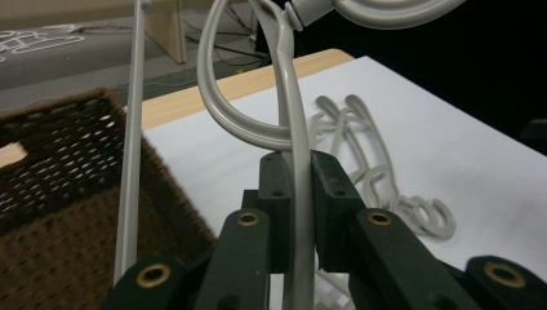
| farthest of the point at [259, 237] and the point at [3, 116] | The point at [3, 116]. |
| closer to camera (the point at [98, 296] vs the point at [192, 140]) | The point at [98, 296]. |
| greater camera distance (the point at [418, 115], the point at [232, 69]) | The point at [232, 69]. |
| sensor-to-point at [94, 199] distance | 32.1 cm. |
| 3D dist the point at [259, 237] to the point at [232, 69] | 182.7 cm. |
| the point at [192, 140]–the point at [3, 116] distance | 21.4 cm. |
| Euclidean distance the point at [418, 115] to the point at [94, 199] | 57.0 cm. |
